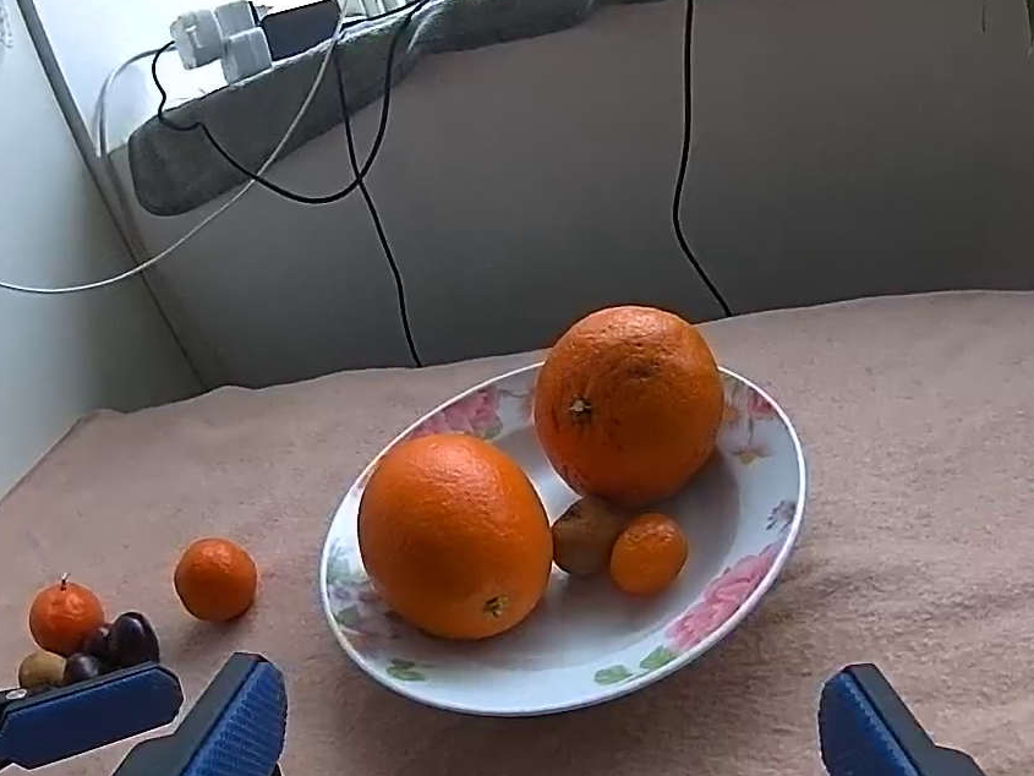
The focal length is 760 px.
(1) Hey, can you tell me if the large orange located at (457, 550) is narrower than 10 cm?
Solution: Yes.
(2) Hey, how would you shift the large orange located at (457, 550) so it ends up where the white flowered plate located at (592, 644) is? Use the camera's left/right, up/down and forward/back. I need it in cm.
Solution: Right by 4.2 cm, then down by 3.2 cm, then forward by 1.3 cm.
